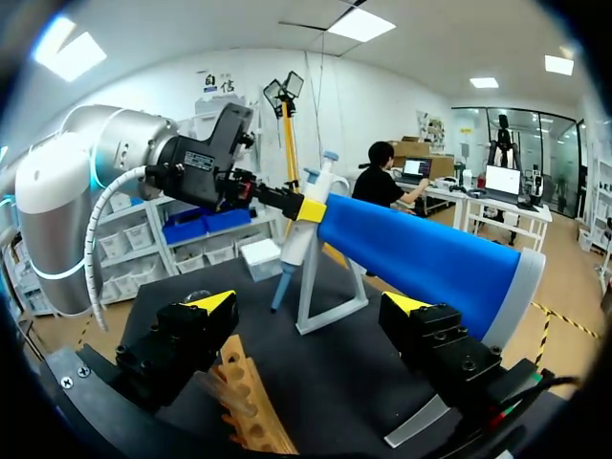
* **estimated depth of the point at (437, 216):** 2.80 meters
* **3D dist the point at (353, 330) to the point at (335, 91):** 2.95 meters
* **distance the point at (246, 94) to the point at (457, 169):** 4.11 meters
